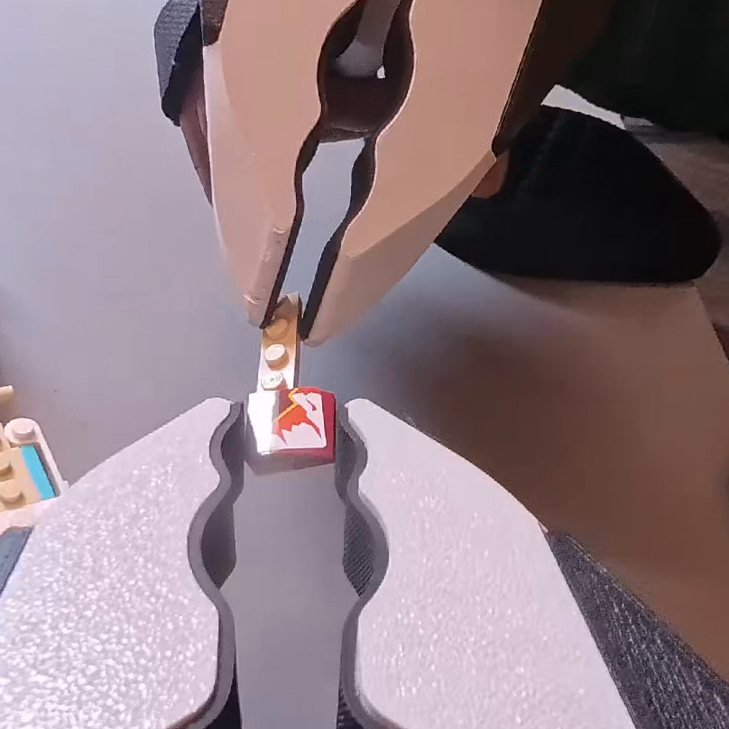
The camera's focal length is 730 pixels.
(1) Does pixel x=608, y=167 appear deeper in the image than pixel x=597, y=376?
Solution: yes
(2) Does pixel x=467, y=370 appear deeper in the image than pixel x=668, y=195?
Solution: no
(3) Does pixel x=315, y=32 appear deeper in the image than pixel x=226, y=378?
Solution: no
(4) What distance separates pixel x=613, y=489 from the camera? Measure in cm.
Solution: 26.0 cm from the camera.
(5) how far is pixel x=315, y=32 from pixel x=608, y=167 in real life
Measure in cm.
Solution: Looks like 28.1 cm.
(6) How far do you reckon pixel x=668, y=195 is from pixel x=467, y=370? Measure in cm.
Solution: Looks like 19.5 cm.
